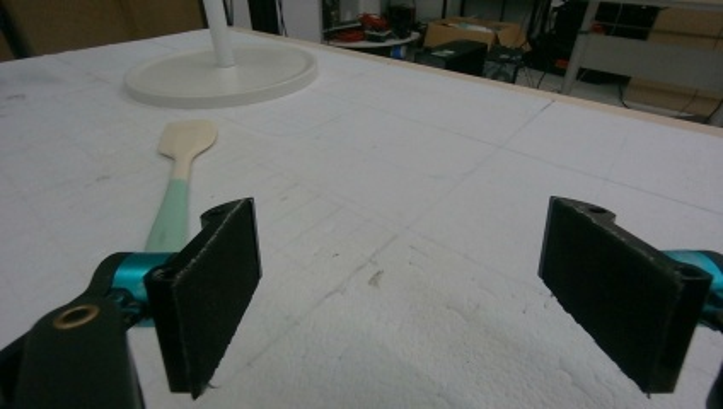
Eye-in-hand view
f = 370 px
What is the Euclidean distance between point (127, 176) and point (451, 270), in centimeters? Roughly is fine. About 22 cm.
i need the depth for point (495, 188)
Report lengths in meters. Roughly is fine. About 0.24 m.
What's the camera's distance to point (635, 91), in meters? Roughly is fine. About 2.14 m.
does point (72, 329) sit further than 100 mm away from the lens No.
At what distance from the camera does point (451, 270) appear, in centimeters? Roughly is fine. About 18 cm.
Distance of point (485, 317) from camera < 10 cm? No.
